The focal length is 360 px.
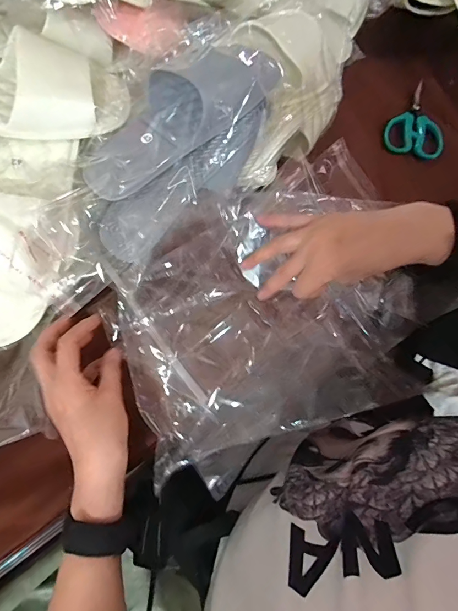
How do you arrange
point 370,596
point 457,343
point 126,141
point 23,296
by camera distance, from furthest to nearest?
point 457,343 > point 126,141 > point 23,296 > point 370,596

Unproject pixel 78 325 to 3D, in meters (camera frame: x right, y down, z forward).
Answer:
(-0.142, 0.019, 0.340)

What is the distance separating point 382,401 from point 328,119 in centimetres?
38.5

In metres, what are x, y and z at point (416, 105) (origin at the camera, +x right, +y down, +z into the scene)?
(0.290, -0.309, 0.554)

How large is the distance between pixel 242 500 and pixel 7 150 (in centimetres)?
47.9

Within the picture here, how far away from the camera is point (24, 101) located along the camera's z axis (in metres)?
0.356

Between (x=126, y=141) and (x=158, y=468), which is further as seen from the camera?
(x=126, y=141)

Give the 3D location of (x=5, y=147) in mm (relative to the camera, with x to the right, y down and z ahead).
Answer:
(-235, -166, 376)

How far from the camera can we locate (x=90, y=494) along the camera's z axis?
0.929ft

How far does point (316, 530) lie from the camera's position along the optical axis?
0.830 ft

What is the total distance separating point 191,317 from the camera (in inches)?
15.63

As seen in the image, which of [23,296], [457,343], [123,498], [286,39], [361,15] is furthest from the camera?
[457,343]

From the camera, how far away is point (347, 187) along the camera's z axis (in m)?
0.471

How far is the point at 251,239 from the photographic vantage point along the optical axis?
1.291 ft

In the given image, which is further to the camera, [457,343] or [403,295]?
[457,343]

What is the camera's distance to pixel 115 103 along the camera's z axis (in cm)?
40.7

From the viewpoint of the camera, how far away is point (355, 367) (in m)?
0.364

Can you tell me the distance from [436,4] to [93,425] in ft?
2.513

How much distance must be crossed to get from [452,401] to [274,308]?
1.608 ft

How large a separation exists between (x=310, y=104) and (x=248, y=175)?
127 millimetres

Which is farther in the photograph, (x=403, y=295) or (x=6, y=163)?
(x=403, y=295)

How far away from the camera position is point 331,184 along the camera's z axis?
477 mm

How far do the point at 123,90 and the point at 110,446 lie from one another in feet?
1.282
